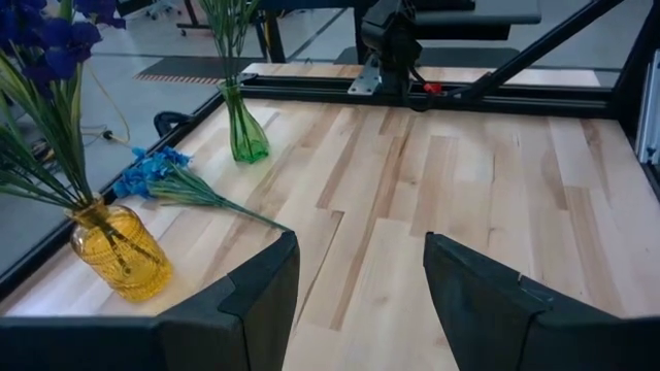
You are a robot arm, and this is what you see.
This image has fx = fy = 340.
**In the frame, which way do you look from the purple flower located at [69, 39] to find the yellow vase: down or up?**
Down.

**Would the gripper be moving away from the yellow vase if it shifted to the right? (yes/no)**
Yes.

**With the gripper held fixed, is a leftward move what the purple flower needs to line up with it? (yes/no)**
No.

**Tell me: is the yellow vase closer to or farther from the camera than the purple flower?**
Farther.

